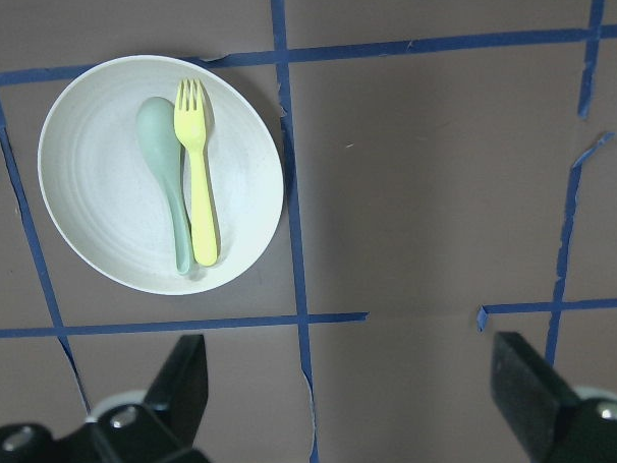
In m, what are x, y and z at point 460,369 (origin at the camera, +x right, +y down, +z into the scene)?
(0.151, 0.138, 0.472)

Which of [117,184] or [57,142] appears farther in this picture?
[117,184]

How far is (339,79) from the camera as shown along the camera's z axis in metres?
0.376

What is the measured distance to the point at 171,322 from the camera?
0.463 m

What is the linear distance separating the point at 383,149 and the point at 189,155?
0.159 meters

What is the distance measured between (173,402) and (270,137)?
0.284 m

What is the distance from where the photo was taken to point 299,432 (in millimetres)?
508

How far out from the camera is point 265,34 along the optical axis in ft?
1.202

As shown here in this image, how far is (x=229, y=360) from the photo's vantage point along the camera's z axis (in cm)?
47.7

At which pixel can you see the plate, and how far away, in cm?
[92,189], 40.8 cm

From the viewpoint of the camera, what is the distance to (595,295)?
0.438 meters

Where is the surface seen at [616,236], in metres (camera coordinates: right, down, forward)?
(0.272, 0.004, 0.417)

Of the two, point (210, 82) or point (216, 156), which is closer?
point (210, 82)

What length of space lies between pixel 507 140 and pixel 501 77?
0.168ft

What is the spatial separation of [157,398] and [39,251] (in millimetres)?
393

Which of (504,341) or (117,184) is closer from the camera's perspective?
(504,341)

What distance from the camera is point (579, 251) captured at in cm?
42.3

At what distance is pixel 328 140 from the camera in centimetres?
39.4
